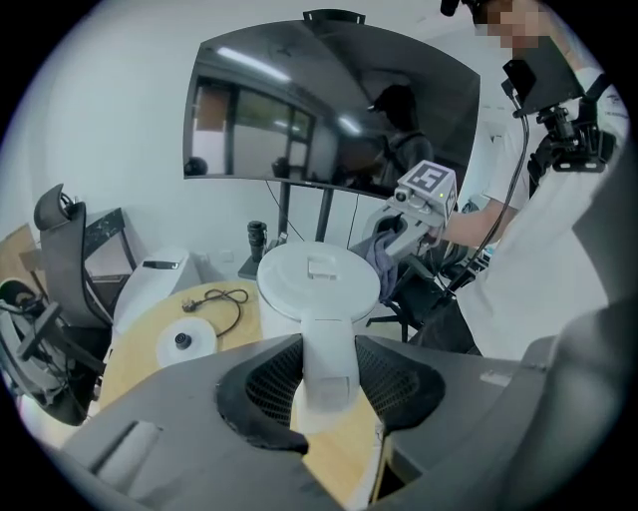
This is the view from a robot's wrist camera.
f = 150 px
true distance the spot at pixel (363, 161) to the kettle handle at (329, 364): 578 mm
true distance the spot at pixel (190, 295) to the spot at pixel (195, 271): 720 mm
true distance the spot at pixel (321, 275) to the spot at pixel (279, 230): 690 mm
